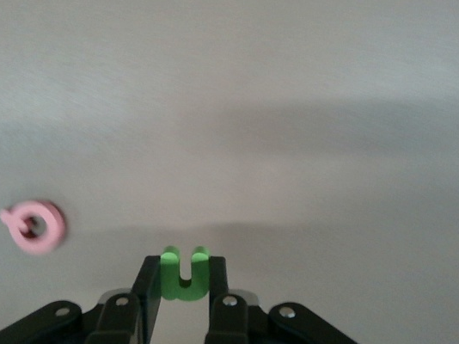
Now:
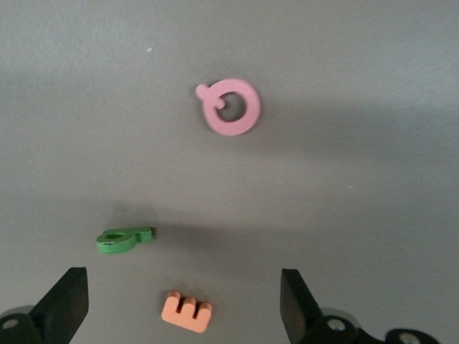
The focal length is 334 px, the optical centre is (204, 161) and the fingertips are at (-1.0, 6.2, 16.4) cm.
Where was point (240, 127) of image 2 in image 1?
[45, 247]
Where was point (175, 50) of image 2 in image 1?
out of view
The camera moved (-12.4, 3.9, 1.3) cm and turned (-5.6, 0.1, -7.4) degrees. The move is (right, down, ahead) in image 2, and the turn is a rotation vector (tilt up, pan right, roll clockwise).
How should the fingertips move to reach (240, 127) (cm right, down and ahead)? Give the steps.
Match in image 1: (45, 247)
Lens distortion: small
Without the rotation = (45, 247) rotated by (5.6, -0.1, 7.4) degrees = (39, 192)
Shift in x = 39 − 240 = -201 px
Pixels from centre = 39 − 204 = -165 px
Depth = (focal length × move right − pixels from centre × move ahead) / shift = (334 × (-12.4) − (-165) × 1.3) / (-201) = (-4141.6 − (-214.5)) / (-201) = -3927.1 / (-201) = 19.5 cm
Right of the camera = (x − centre x) × depth / focal length = (240 − 204) × 19.5 / 334 = 2.1 cm
Down from the camera = (y − centre y) × depth / focal length = (127 − 161) × 19.5 / 334 = -2.0 cm
From the fingertips = (right, down, depth) − fingertips = (2.1, -2.0, 19.5) − (-1.0, 6.2, 16.4) = (3.1, -8.2, 3.1) cm
If I closed now, would that point be between the fingertips? no
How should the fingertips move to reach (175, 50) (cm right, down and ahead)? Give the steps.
Match in image 1: out of view, so can't triangulate
Depth ≈ 19.6 cm
Right of the camera = (x − centre x) × depth / focal length = (175 − 204) × 19.6 / 334 = -1.7 cm
Down from the camera = (y − centre y) × depth / focal length = (50 − 161) × 19.6 / 334 = -6.5 cm
From the fingertips = (right, down, depth) − fingertips = (-1.7, -6.5, 19.6) − (-1.0, 6.2, 16.4) = (-0.7, -12.7, 3.2) cm
If I closed now, would that point be between the fingertips? no
